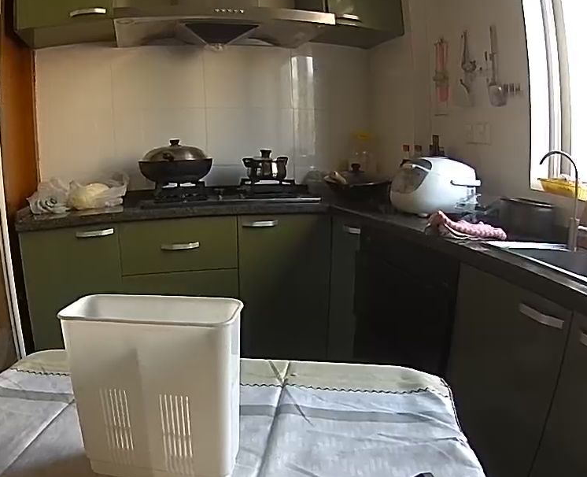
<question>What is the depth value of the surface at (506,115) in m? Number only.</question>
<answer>1.73</answer>
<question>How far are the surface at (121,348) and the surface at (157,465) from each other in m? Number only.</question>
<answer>0.11</answer>
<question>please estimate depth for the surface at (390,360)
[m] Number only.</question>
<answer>1.55</answer>
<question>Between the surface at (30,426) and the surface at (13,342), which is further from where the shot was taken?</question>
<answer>surface at (13,342)</answer>
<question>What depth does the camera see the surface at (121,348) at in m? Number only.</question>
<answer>0.34</answer>
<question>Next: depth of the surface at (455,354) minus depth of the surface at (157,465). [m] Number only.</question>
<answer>0.85</answer>
